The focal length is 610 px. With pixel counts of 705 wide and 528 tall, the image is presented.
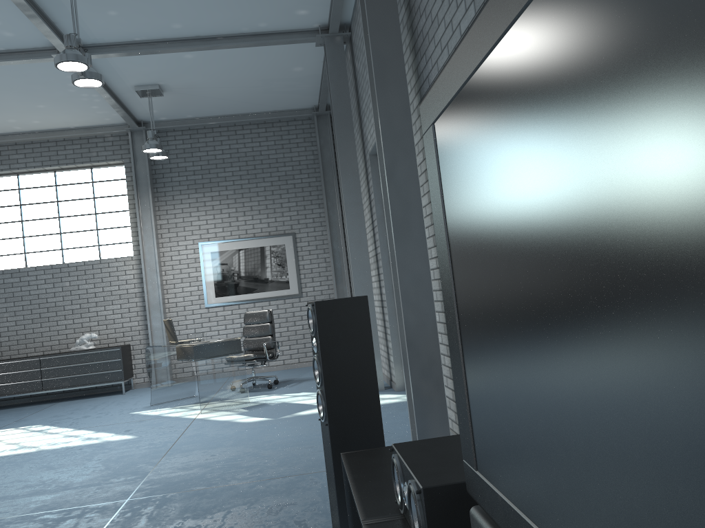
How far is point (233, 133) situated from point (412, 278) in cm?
664

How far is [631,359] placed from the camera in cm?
52

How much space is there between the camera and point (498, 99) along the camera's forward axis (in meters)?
0.76

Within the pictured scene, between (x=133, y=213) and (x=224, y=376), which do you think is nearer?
(x=224, y=376)

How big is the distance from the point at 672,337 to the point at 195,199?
373 inches

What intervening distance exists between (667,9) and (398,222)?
332 centimetres

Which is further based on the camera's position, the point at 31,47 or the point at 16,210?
the point at 16,210

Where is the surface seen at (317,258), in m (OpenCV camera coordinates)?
(-0.56, -0.08, 9.61)

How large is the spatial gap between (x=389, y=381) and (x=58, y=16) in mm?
4931

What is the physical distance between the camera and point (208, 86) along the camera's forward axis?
26.6 ft

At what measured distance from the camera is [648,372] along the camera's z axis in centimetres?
50

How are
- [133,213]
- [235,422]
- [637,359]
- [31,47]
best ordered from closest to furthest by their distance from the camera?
[637,359] → [235,422] → [31,47] → [133,213]

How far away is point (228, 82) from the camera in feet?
26.3

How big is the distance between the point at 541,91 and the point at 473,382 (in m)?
0.54

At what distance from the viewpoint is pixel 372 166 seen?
640 cm

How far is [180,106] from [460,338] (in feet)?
27.8

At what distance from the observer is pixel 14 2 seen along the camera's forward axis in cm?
525

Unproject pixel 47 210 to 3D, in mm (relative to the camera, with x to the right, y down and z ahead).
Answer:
(-4728, -826, 9453)

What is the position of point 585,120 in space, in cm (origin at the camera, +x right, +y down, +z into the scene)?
(21, -13, 56)

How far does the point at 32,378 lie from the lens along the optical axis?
861cm

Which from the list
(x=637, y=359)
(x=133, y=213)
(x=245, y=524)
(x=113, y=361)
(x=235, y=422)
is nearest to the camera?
(x=637, y=359)

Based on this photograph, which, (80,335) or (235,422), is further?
(80,335)

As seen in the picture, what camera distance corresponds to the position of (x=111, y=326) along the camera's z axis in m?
9.25
